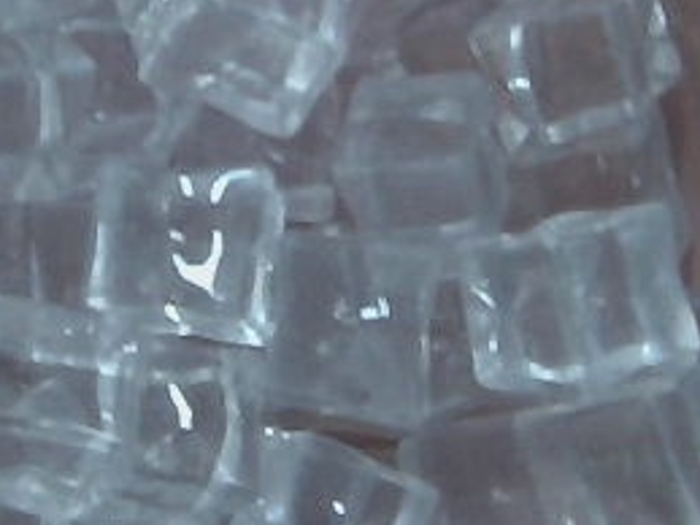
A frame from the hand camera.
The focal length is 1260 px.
- need distance the spot at pixel (533, 420) to the spot at pixel (577, 82)
(in inches) A rough figure will do.
- 2 inches
- camera to the spot at pixel (236, 179) distance pls
(in inches) A rough figure will do.
- 7 inches
- Using depth, how far is the spot at pixel (236, 179) from the spot at pixel (522, 115)? (in inches) A rough figure will do.
- 2 inches
- depth of the spot at pixel (522, 115)
(in inches) A rough figure will do.
- 7 inches
- For this image, determine the depth of the spot at pixel (625, 458). (in inches) A rough figure will do.
- 7 inches
